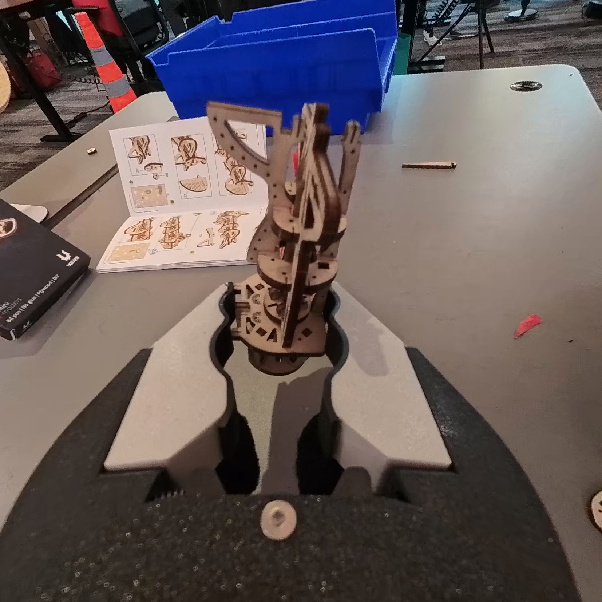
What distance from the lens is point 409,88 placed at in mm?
475

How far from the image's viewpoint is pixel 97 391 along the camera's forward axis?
0.196m

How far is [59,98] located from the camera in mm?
3211

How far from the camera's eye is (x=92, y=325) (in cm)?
23.5

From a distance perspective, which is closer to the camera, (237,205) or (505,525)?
(505,525)

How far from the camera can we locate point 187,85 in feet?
1.286

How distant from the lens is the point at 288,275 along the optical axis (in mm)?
97

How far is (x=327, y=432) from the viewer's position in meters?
0.078

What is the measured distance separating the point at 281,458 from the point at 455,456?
11.9 centimetres

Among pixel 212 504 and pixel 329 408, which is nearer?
pixel 212 504

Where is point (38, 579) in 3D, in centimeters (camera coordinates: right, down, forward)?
(-4.1, 4.4, 4.1)

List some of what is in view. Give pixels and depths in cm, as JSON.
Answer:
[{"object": "blue bin", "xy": [274, 61], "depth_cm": 34.9}, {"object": "wooden stick", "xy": [429, 164], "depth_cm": 32.7}, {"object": "red scrap", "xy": [527, 325], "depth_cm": 19.7}, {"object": "open instruction booklet", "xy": [175, 209], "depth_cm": 32.7}, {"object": "grey table", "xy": [463, 269], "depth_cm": 23.5}, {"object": "part-built wooden model", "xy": [293, 231], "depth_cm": 8.5}]

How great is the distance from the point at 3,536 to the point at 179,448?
0.100 feet

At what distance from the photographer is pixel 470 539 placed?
5.1 centimetres

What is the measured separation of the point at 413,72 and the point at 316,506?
2928mm

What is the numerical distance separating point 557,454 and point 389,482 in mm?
144

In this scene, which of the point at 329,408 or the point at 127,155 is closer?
the point at 329,408

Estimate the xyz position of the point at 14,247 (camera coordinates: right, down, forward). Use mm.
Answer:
(-240, -44, 231)
